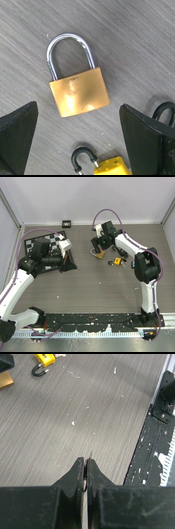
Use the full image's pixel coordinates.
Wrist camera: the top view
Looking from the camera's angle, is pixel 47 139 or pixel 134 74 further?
pixel 47 139

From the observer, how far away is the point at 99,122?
22.5 cm

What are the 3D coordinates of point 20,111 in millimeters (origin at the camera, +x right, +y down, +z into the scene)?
(-50, 18, 114)

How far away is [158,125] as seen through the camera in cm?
9.4

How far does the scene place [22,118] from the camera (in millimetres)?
108

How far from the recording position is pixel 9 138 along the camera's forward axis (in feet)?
0.291

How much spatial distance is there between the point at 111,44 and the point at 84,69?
0.046 metres

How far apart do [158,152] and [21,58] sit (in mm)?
186

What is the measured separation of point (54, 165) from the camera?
24.5 centimetres

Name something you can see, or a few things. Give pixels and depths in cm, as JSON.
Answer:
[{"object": "brass padlock", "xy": [79, 93], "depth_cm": 19.3}, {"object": "yellow padlock", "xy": [112, 165], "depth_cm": 22.2}]

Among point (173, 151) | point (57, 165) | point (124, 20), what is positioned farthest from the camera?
point (57, 165)

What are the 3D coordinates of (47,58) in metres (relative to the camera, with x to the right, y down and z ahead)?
(-0.051, -0.037, 0.200)

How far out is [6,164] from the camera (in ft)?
0.284

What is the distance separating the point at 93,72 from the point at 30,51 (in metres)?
0.085

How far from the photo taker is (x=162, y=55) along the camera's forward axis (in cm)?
20.1

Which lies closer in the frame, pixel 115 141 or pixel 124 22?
pixel 124 22

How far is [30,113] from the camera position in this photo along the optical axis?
0.125 metres

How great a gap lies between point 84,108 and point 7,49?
0.124 meters
